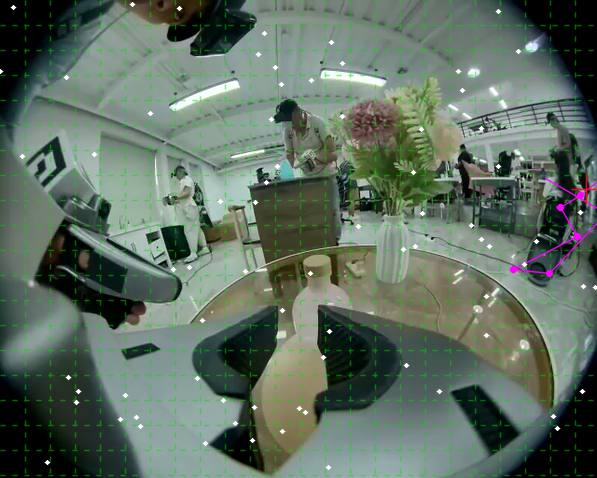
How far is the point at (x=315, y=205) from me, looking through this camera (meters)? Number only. 0.79
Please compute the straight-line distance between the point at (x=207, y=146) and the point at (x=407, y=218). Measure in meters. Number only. 5.44
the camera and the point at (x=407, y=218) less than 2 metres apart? No
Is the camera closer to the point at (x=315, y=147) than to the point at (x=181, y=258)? Yes
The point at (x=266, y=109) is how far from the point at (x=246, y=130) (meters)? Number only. 1.19
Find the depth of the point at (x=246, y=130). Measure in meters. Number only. 3.09
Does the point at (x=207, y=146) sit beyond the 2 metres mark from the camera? Yes
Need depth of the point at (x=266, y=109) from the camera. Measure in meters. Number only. 2.20
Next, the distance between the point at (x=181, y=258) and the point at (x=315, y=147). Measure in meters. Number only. 2.86
